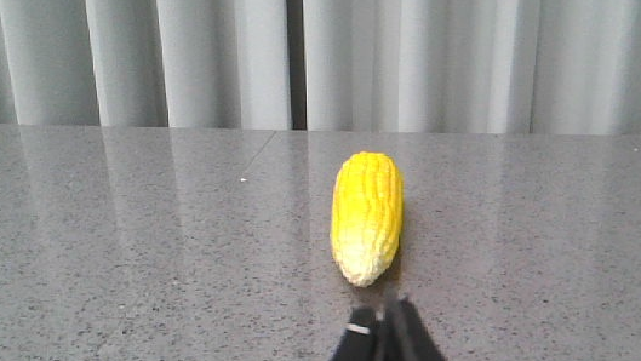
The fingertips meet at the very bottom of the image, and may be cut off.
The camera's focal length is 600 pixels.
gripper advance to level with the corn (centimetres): 23.7
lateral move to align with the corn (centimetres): 1.0 to the left
